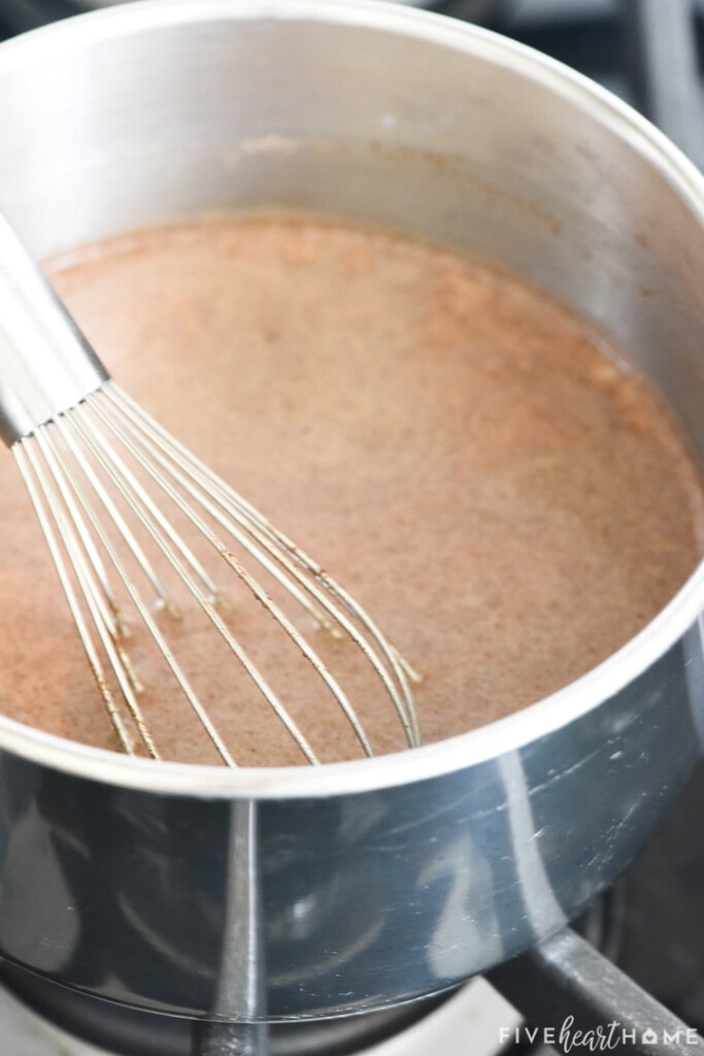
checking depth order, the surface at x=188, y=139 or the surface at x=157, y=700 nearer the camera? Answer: surface at x=157, y=700
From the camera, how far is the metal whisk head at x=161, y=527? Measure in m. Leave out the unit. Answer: 0.432
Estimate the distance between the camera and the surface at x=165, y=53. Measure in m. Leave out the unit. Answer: 0.481
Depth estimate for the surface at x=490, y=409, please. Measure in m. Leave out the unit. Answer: 0.500
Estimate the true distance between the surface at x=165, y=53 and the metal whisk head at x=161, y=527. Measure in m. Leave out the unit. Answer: 0.129
